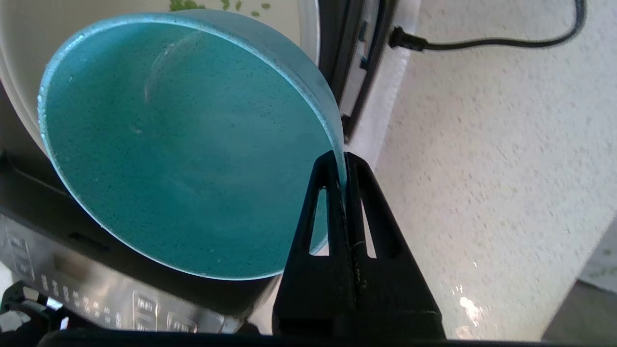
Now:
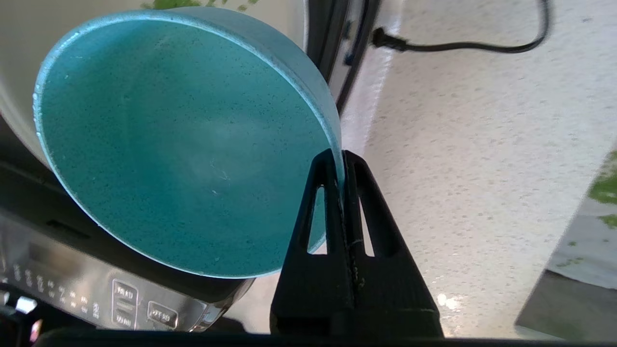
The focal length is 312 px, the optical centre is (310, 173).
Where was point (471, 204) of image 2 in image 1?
[493, 213]
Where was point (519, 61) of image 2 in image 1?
[547, 61]
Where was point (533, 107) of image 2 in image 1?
[562, 110]
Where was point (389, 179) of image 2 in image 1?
[406, 186]
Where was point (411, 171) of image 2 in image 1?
[429, 178]
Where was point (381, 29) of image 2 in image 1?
[398, 27]
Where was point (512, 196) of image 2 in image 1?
[538, 205]
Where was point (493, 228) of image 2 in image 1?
[517, 238]
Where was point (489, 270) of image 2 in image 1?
[513, 282]
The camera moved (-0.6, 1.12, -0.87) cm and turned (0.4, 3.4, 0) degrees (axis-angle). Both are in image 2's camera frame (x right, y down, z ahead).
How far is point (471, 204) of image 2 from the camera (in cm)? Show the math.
Same point in image 1: (493, 213)
Lens distortion: small
Corrected for the turn = (493, 213) rotated by (-0.4, -3.4, 0) degrees = (469, 214)
Parallax in y = 214 - 204 = 10 px
Pixels from centre = 214 - 173 = 41 px
Depth = (focal length * move down - pixels from centre * move ahead) / parallax = (312 * 1.12 - 41 * (-0.87)) / 10 = (349.44 - (-35.67)) / 10 = 385.11 / 10 = 38.5 cm
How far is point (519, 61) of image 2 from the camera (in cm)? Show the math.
Same point in image 1: (547, 61)
Lens distortion: small
Corrected for the turn = (547, 61) rotated by (-0.4, -3.4, 0) degrees = (519, 68)
Parallax in y = 68 - 61 = 7 px, too small to triangulate
Depth ~ 32.9 cm
